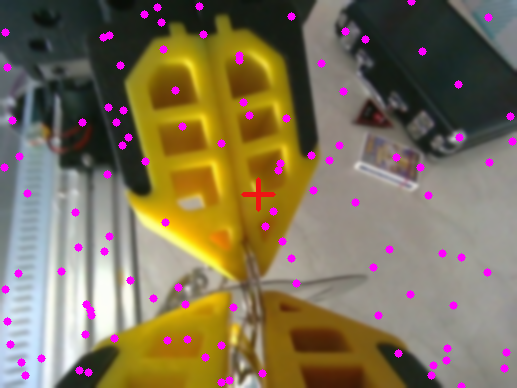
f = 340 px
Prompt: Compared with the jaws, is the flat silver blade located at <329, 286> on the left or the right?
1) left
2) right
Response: 2

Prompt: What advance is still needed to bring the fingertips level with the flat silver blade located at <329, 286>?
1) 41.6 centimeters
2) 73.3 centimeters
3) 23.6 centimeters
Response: 3

